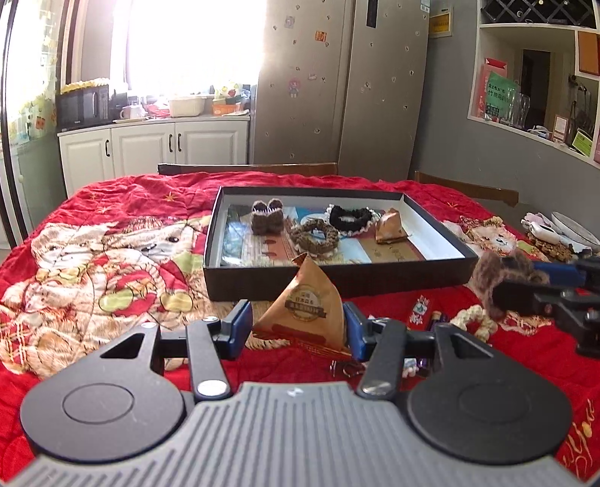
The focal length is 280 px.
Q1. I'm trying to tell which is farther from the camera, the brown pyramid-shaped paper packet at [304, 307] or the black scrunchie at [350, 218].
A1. It would be the black scrunchie.

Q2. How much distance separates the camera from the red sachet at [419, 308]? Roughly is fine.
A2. It's 10 inches away.

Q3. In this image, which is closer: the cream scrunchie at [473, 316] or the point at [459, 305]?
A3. Closer: the cream scrunchie at [473, 316]

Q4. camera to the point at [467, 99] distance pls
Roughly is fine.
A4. Roughly 43 inches from the viewpoint.

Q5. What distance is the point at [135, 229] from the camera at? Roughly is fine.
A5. Depth: 14 inches.

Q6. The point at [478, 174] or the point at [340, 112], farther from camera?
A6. The point at [340, 112] is farther.

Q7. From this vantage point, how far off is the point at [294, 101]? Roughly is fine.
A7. The camera is 49 inches from the point at [294, 101].

